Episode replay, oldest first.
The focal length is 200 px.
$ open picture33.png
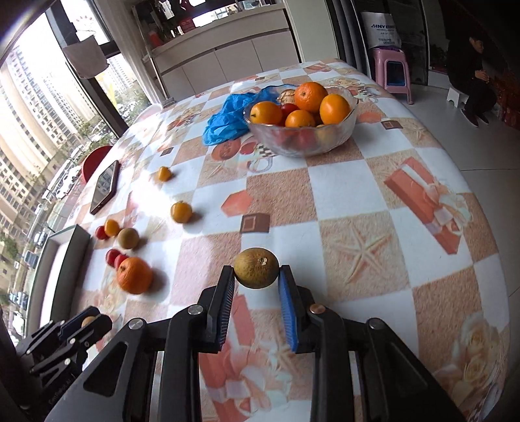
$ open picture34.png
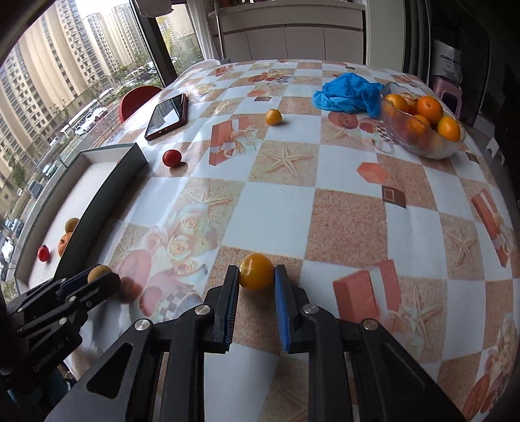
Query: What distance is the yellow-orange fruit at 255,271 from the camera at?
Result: 11.0 centimeters
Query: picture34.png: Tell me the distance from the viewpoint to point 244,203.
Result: 16.9 centimeters
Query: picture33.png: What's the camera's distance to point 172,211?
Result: 19.3 centimeters
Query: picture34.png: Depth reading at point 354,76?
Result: 20.9 centimeters
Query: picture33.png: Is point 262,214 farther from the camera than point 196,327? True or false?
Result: true
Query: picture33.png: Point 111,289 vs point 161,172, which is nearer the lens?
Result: point 111,289
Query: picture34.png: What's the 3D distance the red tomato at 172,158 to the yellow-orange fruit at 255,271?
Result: 16.9 centimeters
